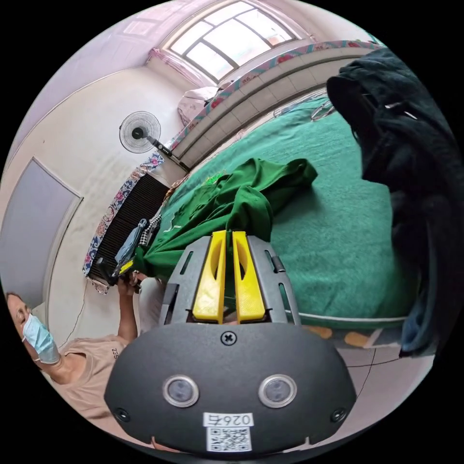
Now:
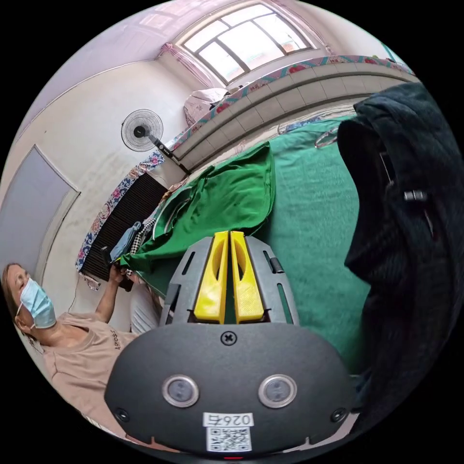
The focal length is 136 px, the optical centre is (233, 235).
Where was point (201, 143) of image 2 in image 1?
[199, 140]
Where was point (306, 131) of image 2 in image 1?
[300, 109]
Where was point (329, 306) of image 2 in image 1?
[357, 243]
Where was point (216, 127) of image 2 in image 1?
[213, 122]
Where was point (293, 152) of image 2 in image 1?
[291, 128]
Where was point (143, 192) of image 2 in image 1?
[146, 192]
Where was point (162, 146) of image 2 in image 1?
[161, 146]
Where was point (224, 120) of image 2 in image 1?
[219, 115]
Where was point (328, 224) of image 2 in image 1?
[336, 175]
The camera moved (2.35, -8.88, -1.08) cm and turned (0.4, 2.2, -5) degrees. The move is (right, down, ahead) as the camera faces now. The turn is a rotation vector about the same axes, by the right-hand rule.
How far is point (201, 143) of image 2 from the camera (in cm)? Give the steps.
Match in image 1: (199, 140)
Lens distortion: too large to triangulate
Estimated depth ≈ 159.9 cm
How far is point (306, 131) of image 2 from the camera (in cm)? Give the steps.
Match in image 1: (300, 109)
Lens distortion: too large to triangulate
Estimated depth ≈ 44.7 cm
